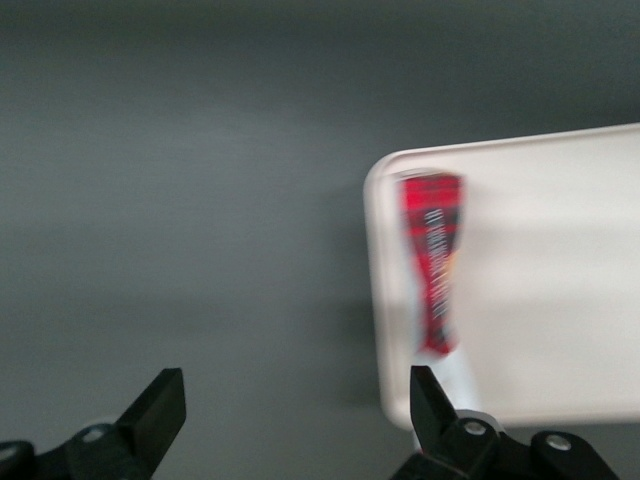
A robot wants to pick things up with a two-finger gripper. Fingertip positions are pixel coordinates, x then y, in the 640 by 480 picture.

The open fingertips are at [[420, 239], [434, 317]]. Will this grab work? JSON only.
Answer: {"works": false, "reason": "too_narrow"}

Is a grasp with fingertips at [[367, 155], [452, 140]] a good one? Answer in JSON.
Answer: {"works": false, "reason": "misses"}

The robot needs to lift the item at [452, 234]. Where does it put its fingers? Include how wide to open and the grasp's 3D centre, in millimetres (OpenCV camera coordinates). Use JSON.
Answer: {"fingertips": [[394, 272], [459, 272]], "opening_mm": 58, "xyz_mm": [94, 25, 351]}

